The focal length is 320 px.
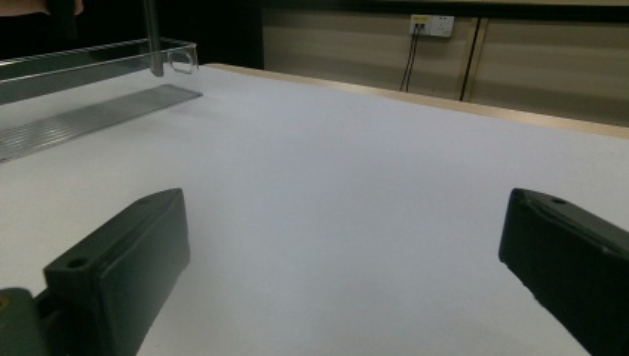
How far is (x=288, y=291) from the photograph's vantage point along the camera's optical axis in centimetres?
18.2

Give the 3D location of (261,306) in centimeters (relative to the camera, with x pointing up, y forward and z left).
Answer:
(-7.0, 17.4, 2.8)

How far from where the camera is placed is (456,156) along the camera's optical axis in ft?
1.016

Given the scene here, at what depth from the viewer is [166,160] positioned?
1.028 feet

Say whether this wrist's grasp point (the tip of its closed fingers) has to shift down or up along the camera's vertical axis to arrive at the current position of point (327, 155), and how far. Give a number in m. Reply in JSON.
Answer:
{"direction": "up", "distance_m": 0.029}

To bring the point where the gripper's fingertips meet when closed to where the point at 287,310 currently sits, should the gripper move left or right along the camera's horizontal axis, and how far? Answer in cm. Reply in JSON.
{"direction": "left", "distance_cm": 2.3}

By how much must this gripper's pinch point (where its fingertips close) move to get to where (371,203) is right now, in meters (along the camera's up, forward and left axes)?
(-0.014, 0.137, -0.036)

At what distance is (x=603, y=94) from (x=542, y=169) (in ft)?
4.293

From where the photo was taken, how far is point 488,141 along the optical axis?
13.26 inches

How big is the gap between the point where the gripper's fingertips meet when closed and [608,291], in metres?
0.071

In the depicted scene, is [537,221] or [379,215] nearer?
[537,221]

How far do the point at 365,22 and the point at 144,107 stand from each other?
1307mm

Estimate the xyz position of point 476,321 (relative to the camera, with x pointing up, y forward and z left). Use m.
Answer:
(-0.073, 0.164, -0.083)

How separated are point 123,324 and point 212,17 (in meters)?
1.426

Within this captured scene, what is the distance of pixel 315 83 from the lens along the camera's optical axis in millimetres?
585

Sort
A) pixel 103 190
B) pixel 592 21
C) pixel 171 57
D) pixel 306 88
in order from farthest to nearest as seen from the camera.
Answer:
1. pixel 592 21
2. pixel 306 88
3. pixel 171 57
4. pixel 103 190

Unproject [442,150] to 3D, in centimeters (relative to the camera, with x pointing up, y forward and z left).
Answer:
(2.7, 32.2, -12.9)

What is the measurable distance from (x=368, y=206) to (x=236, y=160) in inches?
5.45

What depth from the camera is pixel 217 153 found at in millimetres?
326

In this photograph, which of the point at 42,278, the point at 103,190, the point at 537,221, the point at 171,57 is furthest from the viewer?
the point at 171,57

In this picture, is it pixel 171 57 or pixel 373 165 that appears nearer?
pixel 373 165

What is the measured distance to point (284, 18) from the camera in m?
1.651

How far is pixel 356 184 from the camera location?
10.72 inches

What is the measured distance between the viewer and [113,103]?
38.1 centimetres

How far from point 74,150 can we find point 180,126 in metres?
0.109

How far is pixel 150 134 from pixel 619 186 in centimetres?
45.2

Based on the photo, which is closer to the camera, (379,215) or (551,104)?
(379,215)
